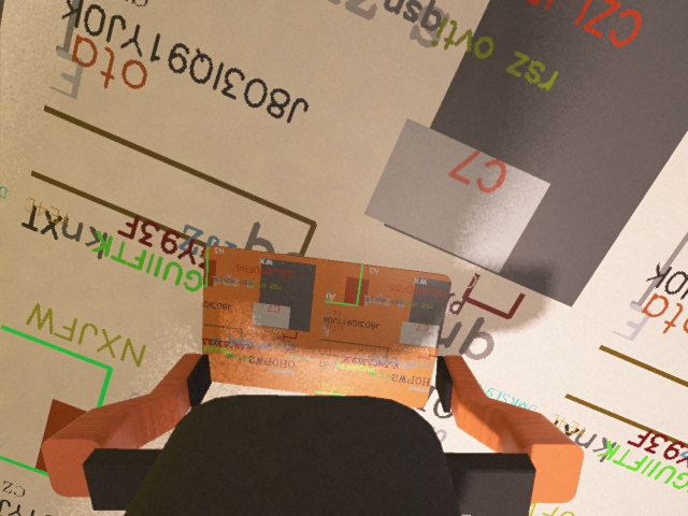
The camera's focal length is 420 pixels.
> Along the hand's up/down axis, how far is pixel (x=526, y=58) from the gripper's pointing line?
9.9 cm up
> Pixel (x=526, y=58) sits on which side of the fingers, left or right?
right
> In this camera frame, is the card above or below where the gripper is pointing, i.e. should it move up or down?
up
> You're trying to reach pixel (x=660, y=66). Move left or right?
right
